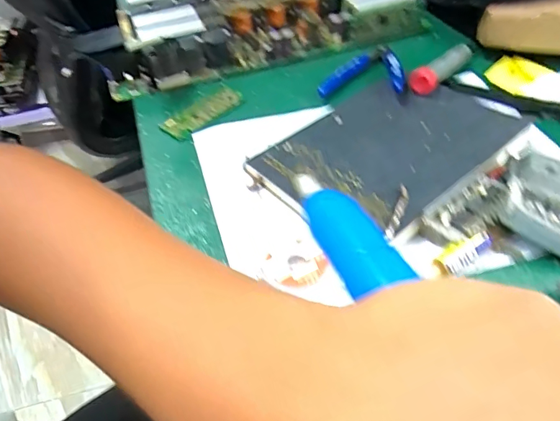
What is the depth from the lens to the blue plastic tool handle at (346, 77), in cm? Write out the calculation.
Edge pixels: (318, 94), (370, 56)
Actual size across the view ≈ 6.6 cm
Size in pixels = sqrt((370 - 318)^2 + (94 - 56)^2) = 64 px
Focal length ≈ 460 px
Depth = focal length * actual size / size in pixels = 460 * 6.6 / 64 = 47.4 cm
